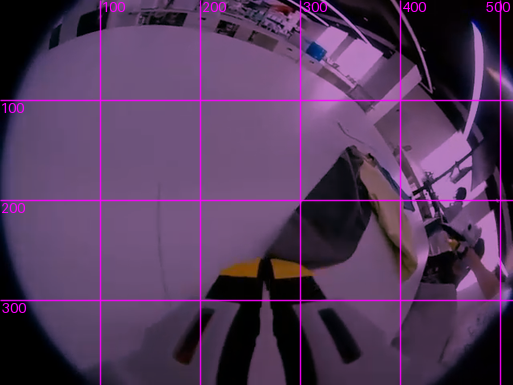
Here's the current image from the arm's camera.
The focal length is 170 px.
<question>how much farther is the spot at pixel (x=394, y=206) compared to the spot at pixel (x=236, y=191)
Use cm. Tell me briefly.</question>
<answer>21.8 centimetres more distance.</answer>
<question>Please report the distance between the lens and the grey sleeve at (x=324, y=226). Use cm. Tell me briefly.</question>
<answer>Looks like 19.7 centimetres.</answer>
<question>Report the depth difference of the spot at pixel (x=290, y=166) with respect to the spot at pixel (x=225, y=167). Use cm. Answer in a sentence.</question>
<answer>The spot at pixel (x=290, y=166) sits 5.5 centimetres further back.</answer>
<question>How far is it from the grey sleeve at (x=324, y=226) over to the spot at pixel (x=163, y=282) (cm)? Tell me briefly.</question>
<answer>Around 18.4 centimetres, point to point.</answer>
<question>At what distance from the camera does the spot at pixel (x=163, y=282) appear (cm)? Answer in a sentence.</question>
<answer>The spot at pixel (x=163, y=282) sits about 10.0 centimetres away.</answer>
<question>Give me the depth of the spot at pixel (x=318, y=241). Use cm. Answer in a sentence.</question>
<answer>It's roughly 17.9 centimetres from the lens.</answer>
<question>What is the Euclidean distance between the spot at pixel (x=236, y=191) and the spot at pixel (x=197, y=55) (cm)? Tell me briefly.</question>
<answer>Approximately 39.5 centimetres.</answer>
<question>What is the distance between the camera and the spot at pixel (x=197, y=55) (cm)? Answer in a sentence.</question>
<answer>The depth is 31.0 centimetres.</answer>
